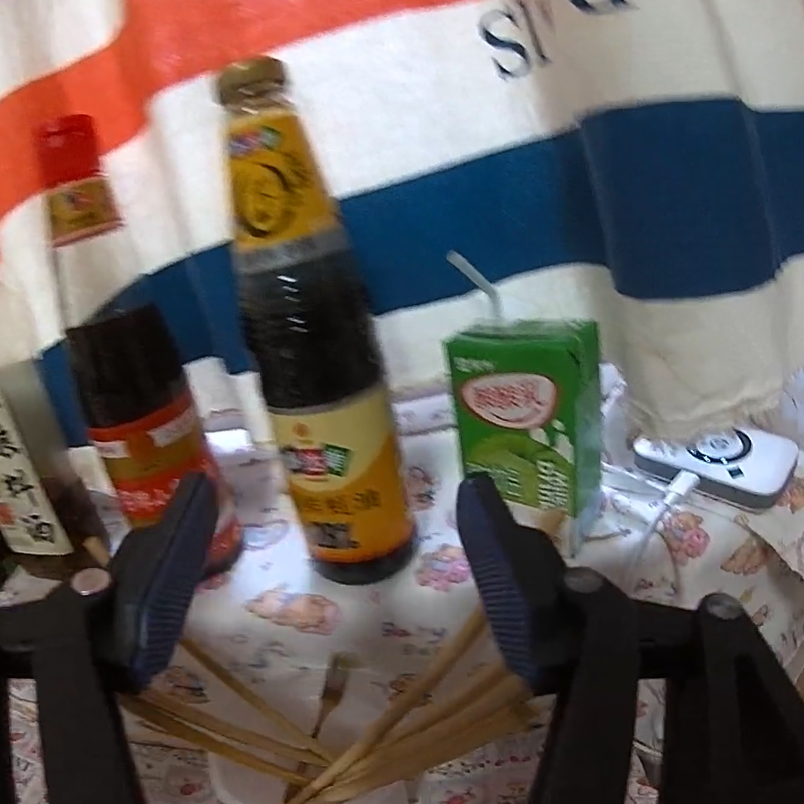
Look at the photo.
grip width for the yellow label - 0.05 m
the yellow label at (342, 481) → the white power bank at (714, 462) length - 0.20 m
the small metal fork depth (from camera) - 0.23 m
